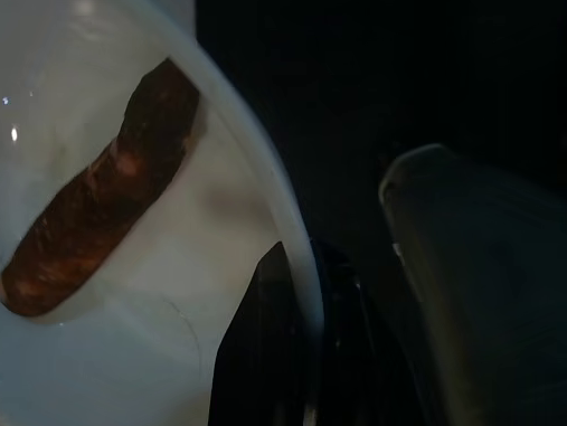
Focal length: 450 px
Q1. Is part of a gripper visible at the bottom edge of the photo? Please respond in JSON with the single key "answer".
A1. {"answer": "yes"}

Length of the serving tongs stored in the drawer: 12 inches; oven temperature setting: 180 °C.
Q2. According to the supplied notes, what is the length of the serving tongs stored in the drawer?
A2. 12 inches

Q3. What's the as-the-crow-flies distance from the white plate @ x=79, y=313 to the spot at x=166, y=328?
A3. My estimate is 1.3 inches.

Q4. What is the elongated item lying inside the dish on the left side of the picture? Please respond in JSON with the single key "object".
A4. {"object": "sausage"}

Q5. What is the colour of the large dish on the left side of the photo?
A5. White

